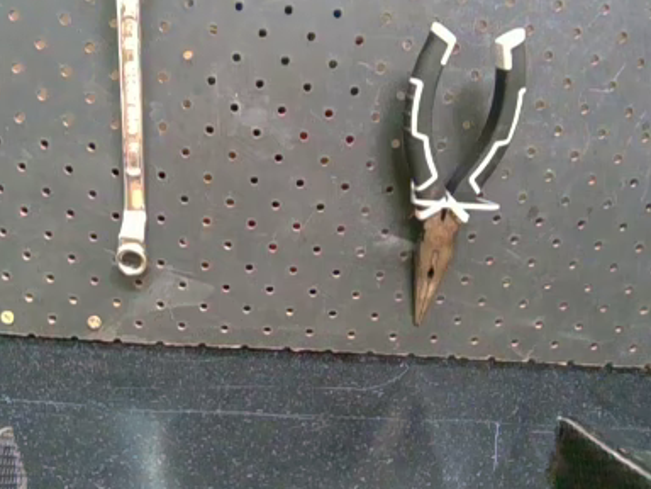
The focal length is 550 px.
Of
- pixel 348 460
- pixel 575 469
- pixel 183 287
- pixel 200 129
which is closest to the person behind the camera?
pixel 575 469

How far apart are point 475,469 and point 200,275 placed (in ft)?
0.588

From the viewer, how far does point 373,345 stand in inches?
13.51

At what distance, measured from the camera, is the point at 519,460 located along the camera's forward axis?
0.291 m

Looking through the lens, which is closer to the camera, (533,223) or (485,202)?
(485,202)

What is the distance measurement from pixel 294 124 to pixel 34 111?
0.140 metres

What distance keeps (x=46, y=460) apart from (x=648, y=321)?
0.354m

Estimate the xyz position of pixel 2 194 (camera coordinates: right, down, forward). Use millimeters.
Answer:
(-181, -28, 291)

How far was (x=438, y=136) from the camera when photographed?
312 millimetres

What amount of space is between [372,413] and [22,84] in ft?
0.848

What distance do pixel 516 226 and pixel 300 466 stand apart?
0.182 m

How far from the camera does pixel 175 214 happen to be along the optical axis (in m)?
0.306

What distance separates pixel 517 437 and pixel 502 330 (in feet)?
0.224

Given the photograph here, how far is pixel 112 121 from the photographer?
0.947 feet

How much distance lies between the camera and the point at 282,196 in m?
0.311

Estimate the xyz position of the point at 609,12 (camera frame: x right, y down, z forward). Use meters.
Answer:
(0.149, -0.122, 0.305)

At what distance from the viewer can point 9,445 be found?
92mm

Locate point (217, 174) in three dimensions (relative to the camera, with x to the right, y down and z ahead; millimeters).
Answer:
(-60, -39, 303)

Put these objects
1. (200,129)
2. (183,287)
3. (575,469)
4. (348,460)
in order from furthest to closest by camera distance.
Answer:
1. (183,287)
2. (200,129)
3. (348,460)
4. (575,469)

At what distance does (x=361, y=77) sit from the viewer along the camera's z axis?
29.9 centimetres

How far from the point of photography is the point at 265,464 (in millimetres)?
265

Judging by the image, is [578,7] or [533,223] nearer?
[578,7]
